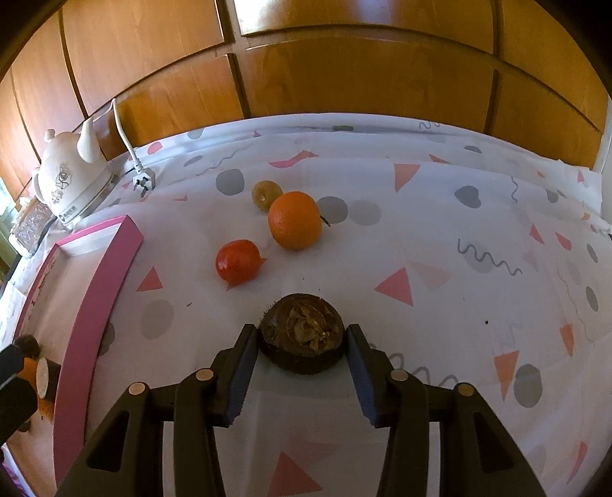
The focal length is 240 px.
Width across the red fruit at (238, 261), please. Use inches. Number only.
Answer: 1.2
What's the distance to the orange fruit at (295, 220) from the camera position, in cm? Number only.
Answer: 14.6
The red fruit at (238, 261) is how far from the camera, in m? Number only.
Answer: 0.141
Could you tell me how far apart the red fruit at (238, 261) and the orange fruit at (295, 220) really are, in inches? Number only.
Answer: 1.7
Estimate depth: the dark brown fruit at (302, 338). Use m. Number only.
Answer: 0.105
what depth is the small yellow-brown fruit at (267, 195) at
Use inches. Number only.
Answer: 7.2
